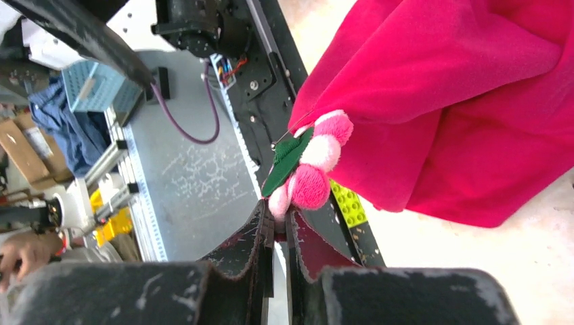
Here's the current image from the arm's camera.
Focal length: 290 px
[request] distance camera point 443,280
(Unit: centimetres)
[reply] 3.2
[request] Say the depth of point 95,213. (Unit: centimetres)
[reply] 87.4
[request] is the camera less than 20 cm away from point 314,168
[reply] Yes.
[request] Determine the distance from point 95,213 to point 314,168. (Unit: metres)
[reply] 0.970
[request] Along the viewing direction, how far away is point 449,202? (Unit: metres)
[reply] 0.299
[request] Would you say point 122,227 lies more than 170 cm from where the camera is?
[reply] No.
